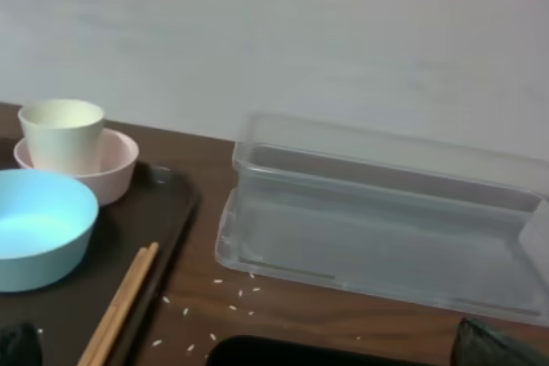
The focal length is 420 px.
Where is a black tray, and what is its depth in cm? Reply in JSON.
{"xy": [146, 218], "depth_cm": 41.7}
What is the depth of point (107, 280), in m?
0.338
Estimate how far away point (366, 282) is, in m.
0.373
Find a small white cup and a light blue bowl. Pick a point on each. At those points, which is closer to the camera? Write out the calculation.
Small white cup: at (54, 115), depth ≈ 40.8 cm
Light blue bowl: at (12, 218), depth ≈ 36.1 cm
Comparison: 36.1 < 40.8
Closer: light blue bowl
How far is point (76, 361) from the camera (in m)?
0.271
